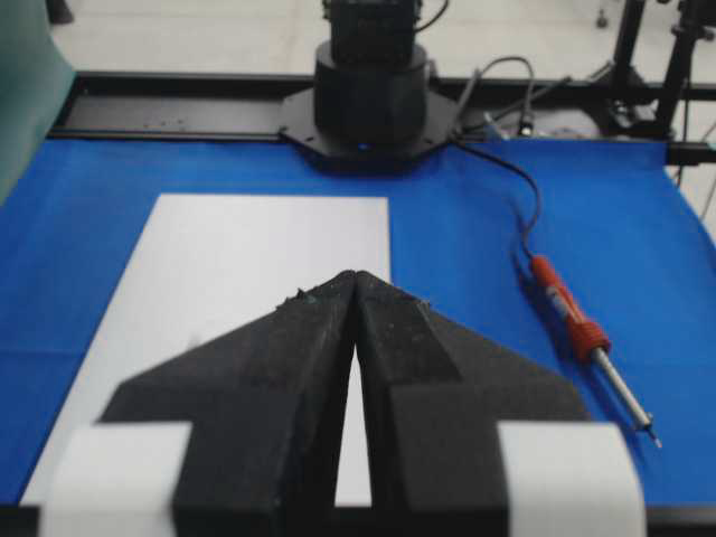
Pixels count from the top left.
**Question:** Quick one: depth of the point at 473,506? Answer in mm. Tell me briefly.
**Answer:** Approximately 63mm.

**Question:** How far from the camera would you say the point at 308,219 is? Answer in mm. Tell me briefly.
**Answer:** Maybe 604mm.

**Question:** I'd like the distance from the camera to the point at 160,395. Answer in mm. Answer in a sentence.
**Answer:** It's 75mm away.

